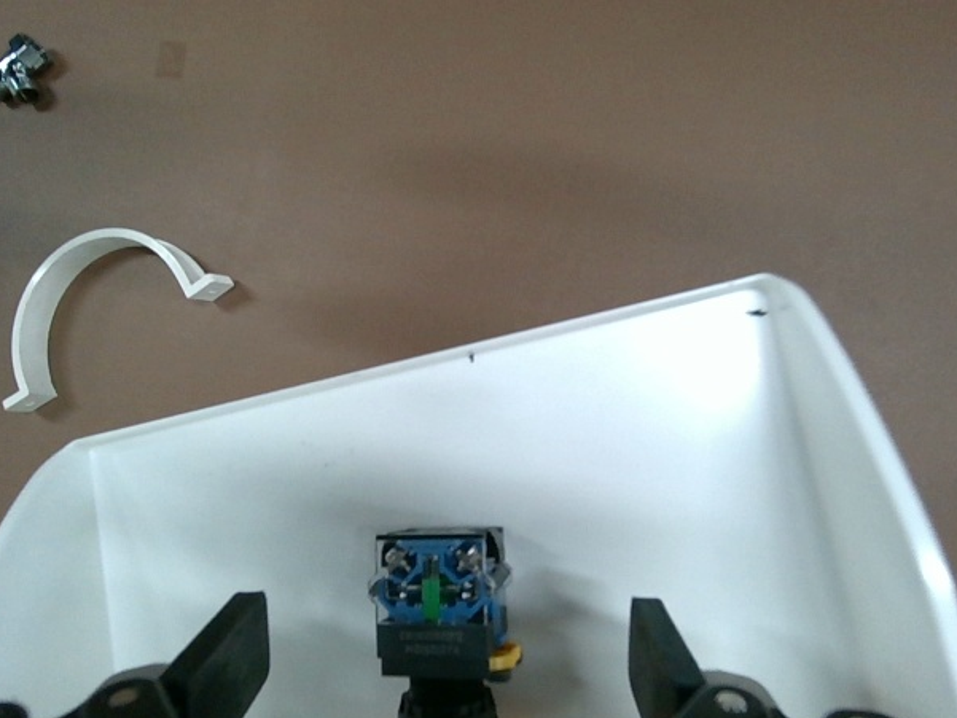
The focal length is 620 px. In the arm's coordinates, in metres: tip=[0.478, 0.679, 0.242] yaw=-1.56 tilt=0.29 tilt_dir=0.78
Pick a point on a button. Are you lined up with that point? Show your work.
Button: at (440, 597)
Going straight down, the gripper lands at: (463, 599)
Offset right in the image ~ -0.007 m
Offset up in the image ~ 0.000 m
Image right, in the arm's axes = (cos(yaw), sin(yaw)) = (cos(-1.56), sin(-1.56)) = (0.011, -1.000)
Image up, in the arm's axes = (-sin(yaw), cos(yaw)) = (1.000, 0.011)
Move = offset right * image right + offset up * image up = -0.007 * (0.011, -1.000) + 0.000 * (1.000, 0.011) = (0.000, 0.007) m
New position = tip + move = (0.478, 0.679) + (0.000, 0.007) = (0.478, 0.686) m
Distance to move = sqrt(0.000**2 + 0.007**2) = 0.007 m
Lined up (within 0.02 m)? 0.007 < 0.02, so yes
